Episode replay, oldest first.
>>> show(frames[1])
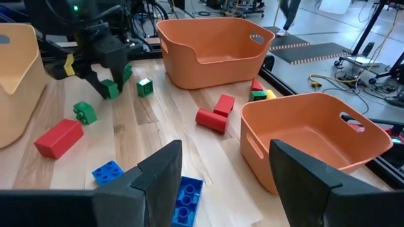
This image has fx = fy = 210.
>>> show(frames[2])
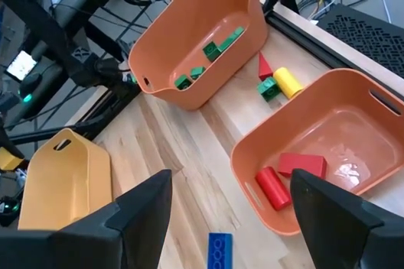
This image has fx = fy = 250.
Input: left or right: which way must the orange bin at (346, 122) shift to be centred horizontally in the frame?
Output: left
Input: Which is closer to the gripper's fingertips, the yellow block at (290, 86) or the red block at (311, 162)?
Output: the red block
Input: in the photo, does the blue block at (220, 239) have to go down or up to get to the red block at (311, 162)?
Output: up
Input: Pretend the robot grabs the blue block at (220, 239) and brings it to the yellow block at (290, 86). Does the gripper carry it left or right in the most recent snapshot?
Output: right
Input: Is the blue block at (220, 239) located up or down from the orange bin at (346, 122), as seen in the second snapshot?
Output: down
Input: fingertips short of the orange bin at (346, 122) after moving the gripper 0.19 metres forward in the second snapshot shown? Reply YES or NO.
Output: YES
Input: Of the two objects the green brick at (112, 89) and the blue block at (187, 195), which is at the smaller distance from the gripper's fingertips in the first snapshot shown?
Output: the blue block
